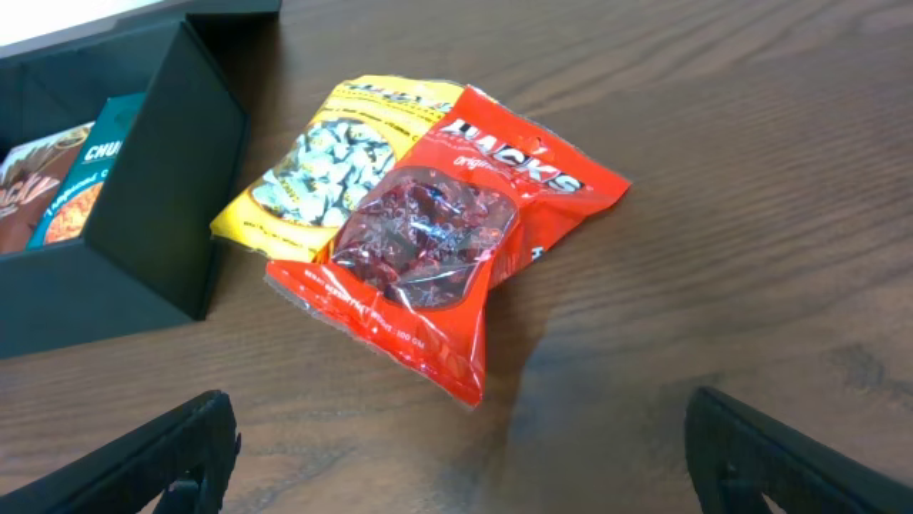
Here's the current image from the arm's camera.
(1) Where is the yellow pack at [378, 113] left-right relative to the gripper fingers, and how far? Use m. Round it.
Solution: 0.05 m left to line up with the yellow pack at [378, 113].
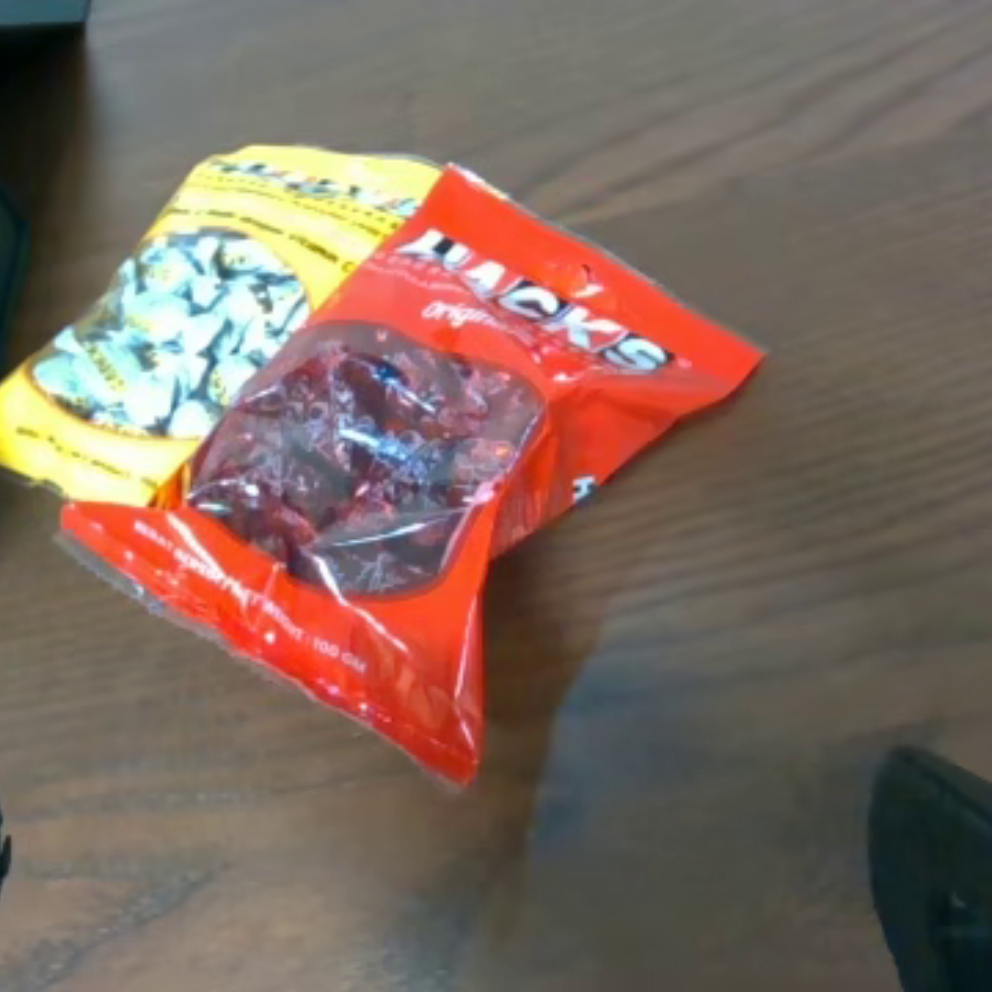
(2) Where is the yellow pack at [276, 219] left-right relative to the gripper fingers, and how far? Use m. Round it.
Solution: 0.05 m left to line up with the yellow pack at [276, 219].
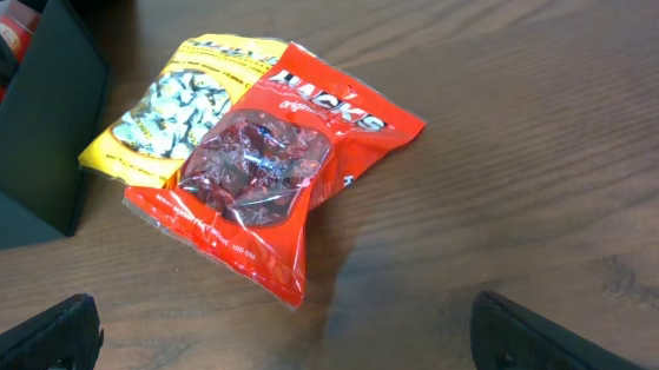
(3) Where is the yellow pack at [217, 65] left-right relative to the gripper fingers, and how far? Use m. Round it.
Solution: 0.05 m left to line up with the yellow pack at [217, 65].
